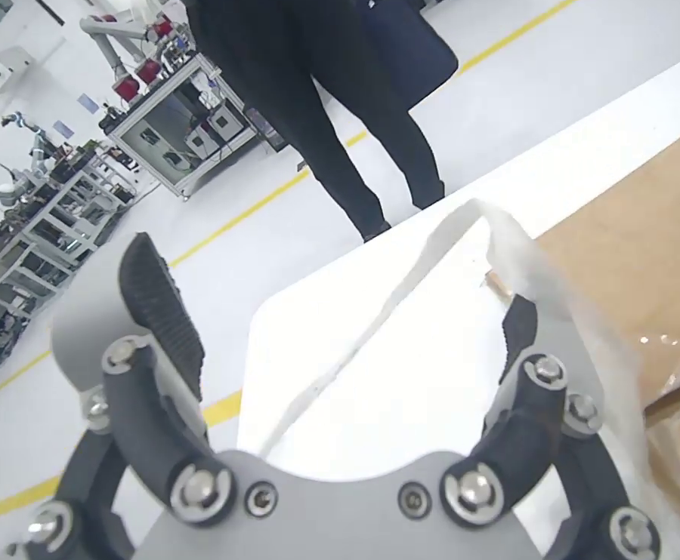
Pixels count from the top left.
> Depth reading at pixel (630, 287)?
0.18 m
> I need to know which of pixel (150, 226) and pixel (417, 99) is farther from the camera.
pixel (150, 226)
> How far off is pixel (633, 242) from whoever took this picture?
0.19 m
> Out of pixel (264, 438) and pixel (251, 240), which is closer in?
pixel (264, 438)
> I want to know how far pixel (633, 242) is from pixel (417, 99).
1.10 m
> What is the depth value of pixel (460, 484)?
0.06 m
